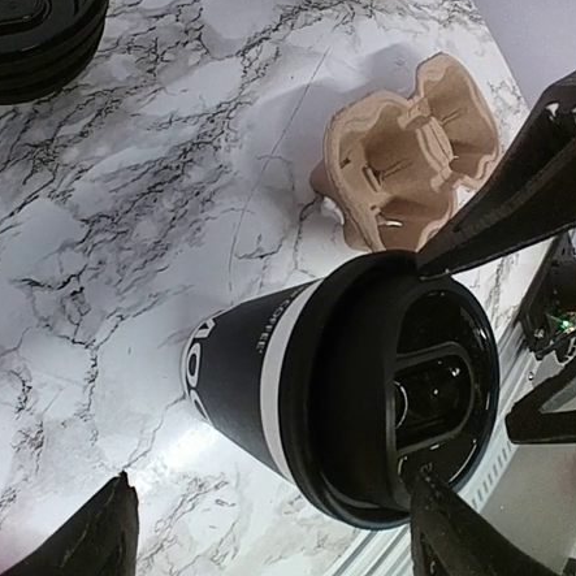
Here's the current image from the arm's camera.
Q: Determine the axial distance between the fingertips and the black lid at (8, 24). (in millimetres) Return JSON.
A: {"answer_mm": 117}
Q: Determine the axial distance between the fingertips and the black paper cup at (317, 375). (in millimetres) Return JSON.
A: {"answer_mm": 26}
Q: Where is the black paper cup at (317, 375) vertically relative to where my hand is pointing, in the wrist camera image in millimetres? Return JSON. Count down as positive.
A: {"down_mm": -18}
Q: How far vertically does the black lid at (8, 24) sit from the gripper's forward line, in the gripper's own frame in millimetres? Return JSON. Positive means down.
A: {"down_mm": -125}
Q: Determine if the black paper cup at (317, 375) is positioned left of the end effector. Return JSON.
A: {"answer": false}
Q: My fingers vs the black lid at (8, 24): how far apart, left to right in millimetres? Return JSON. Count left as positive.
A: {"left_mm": 116}
